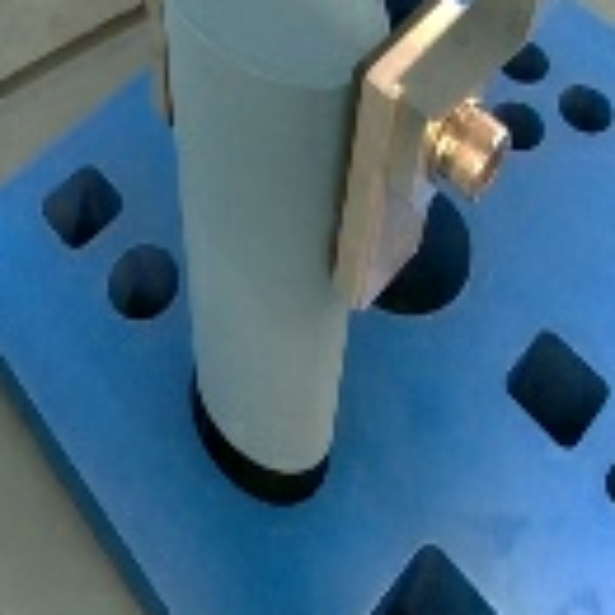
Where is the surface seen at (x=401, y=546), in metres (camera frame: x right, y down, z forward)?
(0.024, 0.047, 0.194)

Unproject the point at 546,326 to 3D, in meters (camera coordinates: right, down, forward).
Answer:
(0.071, 0.004, 0.227)

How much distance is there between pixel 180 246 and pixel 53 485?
0.257 feet

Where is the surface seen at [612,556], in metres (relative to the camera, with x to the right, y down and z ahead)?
(0.078, 0.048, 0.196)

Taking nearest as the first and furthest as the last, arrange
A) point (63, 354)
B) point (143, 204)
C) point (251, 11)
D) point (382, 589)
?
point (251, 11) < point (382, 589) < point (63, 354) < point (143, 204)

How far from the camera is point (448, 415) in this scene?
0.212 metres

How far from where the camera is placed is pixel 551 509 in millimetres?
201

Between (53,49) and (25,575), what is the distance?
191mm

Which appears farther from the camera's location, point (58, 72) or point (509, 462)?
point (58, 72)

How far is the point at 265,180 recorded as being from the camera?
12.1 centimetres

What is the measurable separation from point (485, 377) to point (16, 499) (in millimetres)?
158

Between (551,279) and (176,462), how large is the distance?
12.3 cm

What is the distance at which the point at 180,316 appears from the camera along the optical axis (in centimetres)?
22.2

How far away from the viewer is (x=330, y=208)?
0.417 ft

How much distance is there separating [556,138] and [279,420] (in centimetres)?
14.6

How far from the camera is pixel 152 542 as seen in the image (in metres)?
0.190

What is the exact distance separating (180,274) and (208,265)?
8.9 cm

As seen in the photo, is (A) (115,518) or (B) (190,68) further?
(A) (115,518)

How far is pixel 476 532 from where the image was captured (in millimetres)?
197

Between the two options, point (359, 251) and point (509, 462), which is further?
point (509, 462)

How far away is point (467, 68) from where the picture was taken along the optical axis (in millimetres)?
108

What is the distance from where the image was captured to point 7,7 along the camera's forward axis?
12.78 inches

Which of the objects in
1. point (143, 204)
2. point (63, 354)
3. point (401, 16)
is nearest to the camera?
point (63, 354)
